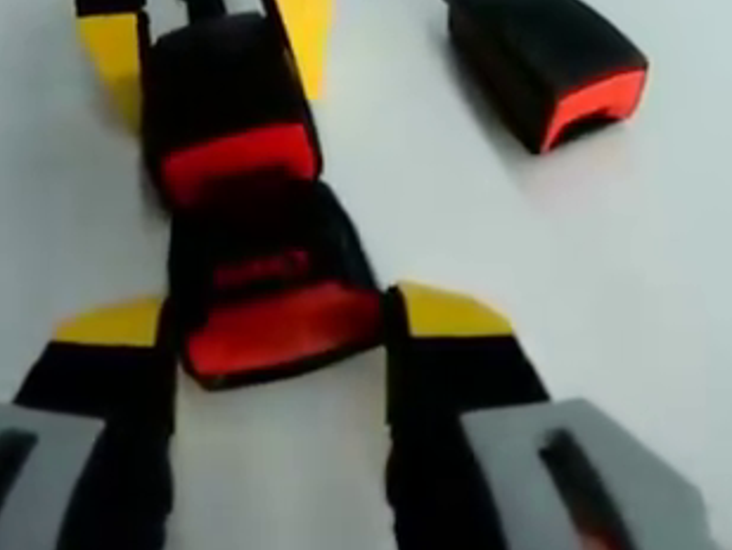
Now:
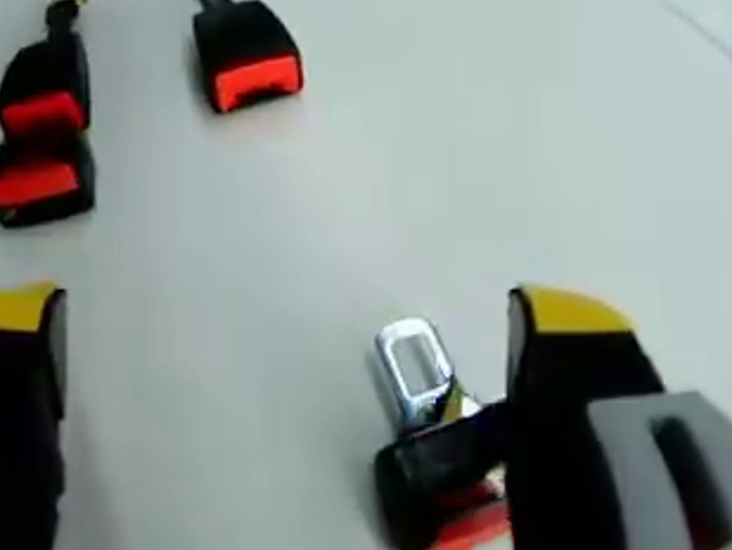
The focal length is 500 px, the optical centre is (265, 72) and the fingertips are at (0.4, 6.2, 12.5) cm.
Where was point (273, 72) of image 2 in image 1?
[619, 91]
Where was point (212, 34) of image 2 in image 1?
[511, 28]
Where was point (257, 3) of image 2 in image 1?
out of view
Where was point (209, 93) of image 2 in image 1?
[515, 119]
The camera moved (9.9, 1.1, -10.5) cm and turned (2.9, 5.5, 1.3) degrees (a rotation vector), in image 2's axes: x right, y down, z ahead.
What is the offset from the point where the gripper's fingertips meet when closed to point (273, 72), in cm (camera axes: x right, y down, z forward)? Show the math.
In image 1: (619, 91)
Lens distortion: too large to triangulate
Estimated depth: about 25.1 cm
Right of the camera = (x - centre x) * depth / focal length = (273 - 265) * 25.1 / 500 = 0.4 cm
Down from the camera = (y - centre y) * depth / focal length = (72 - 72) * 25.1 / 500 = 0.0 cm
Offset = (right, down, depth) - fingertips = (0.4, 0.0, 25.1) - (0.4, 6.2, 12.5) = (0.0, -6.2, 12.6) cm
If I closed now, would that point be between the fingertips? no
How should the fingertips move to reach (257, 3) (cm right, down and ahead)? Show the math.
In image 1: out of view, so can't triangulate
Estimated depth: about 29.1 cm
Right of the camera = (x - centre x) * depth / focal length = (257 - 265) * 29.1 / 500 = -0.5 cm
Down from the camera = (y - centre y) * depth / focal length = (3 - 72) * 29.1 / 500 = -4.0 cm
Offset = (right, down, depth) - fingertips = (-0.5, -4.0, 29.1) - (0.4, 6.2, 12.5) = (-0.9, -10.2, 16.6) cm
If I closed now, would that point be between the fingertips? no
